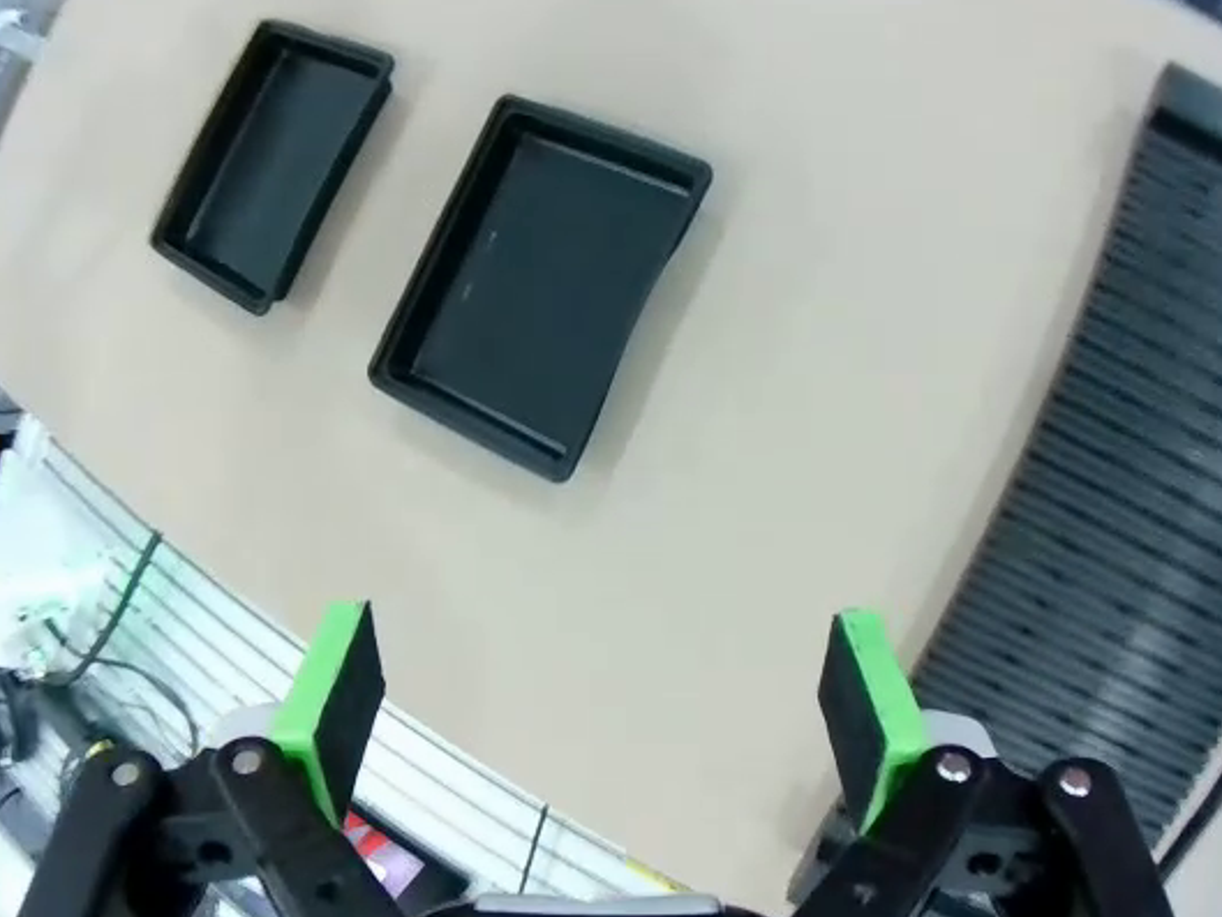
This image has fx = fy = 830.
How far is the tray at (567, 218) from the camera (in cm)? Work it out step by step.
True span ≈ 18.7 cm
Edges: (464, 433), (608, 128)
Apparent span = sqrt((608 - 464)^2 + (433 - 128)^2) = 337 px
Distance = focal length * true span / apparent span = 830 * 18.7 / 337 = 46.1 cm
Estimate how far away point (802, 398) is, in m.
0.424
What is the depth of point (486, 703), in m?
0.465
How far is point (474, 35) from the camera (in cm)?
50.6
